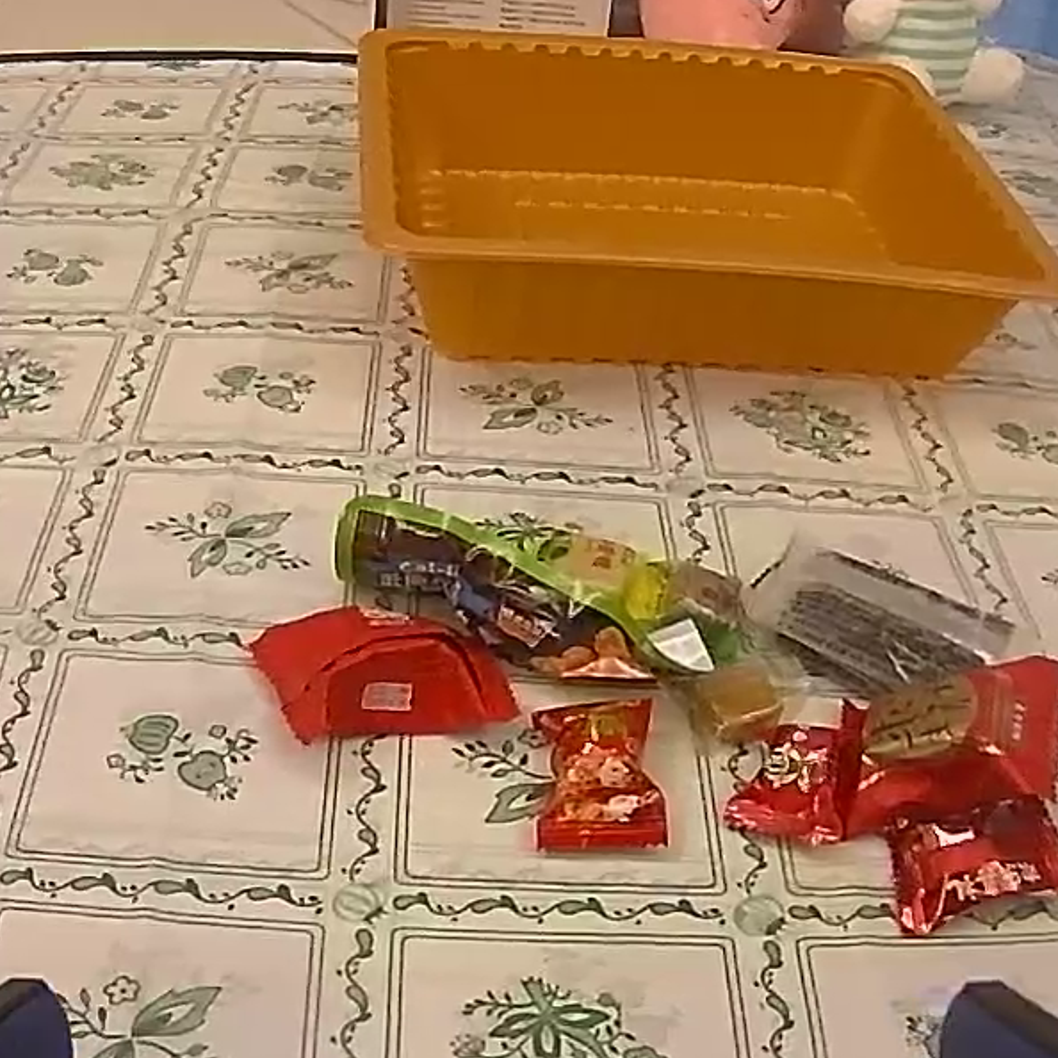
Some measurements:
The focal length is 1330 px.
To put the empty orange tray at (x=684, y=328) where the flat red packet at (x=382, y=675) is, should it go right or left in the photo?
left
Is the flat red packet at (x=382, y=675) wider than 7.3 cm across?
no
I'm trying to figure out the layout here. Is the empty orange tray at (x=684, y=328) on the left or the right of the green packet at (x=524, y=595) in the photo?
right
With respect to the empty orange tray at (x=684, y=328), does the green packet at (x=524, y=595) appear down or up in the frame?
down
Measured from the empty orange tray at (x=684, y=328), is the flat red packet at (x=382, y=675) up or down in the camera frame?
down
